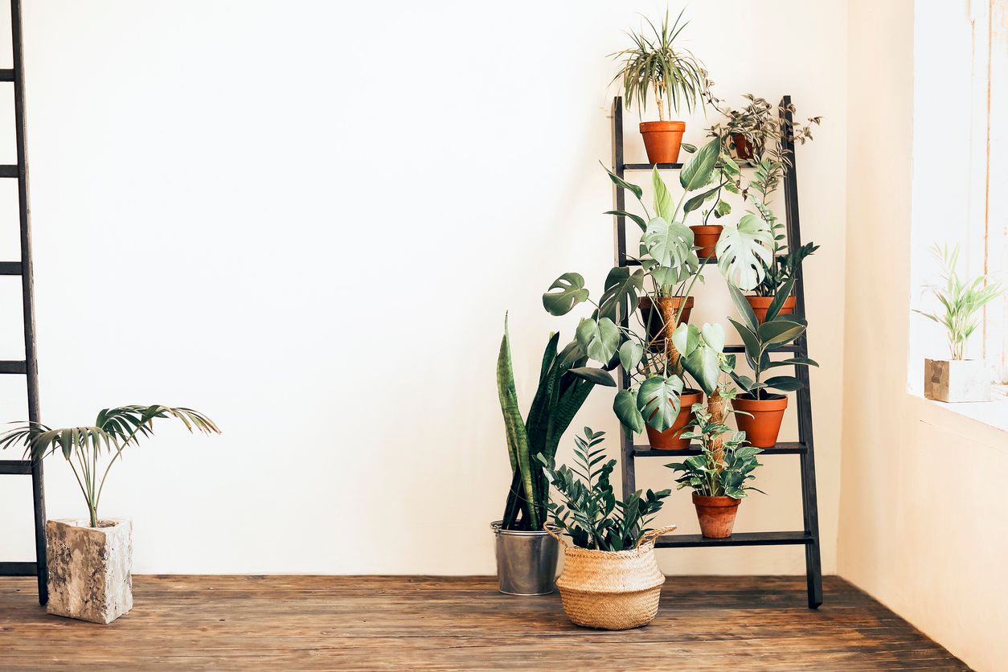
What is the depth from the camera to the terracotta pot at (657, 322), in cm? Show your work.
Edges: (637, 305), (694, 305)
Actual span across the line of sight ≈ 20.1 cm
Span in pixels = 694 - 637 = 57 px
Focal length ≈ 920 px
Depth = focal length × actual span / span in pixels = 920 × 20.1 / 57 = 324.4 cm
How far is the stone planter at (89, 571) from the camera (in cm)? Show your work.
Edges: (103, 519), (103, 624)
Actual span across the line of sight ≈ 34.9 cm
Span in pixels = 624 - 519 = 105 px
Depth = focal length × actual span / span in pixels = 920 × 34.9 / 105 = 305.8 cm
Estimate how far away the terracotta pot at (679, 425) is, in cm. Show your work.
Edges: (683, 391), (683, 450)
Actual span across the line of sight ≈ 20.7 cm
Span in pixels = 450 - 391 = 59 px
Depth = focal length × actual span / span in pixels = 920 × 20.7 / 59 = 322.8 cm
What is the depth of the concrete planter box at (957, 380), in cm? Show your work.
Edges: (923, 380), (990, 382)
Actual span across the line of sight ≈ 20.3 cm
Span in pixels = √((990 - 923)² + (382 - 380)²) = 67 px
Depth = focal length × actual span / span in pixels = 920 × 20.3 / 67 = 278.7 cm
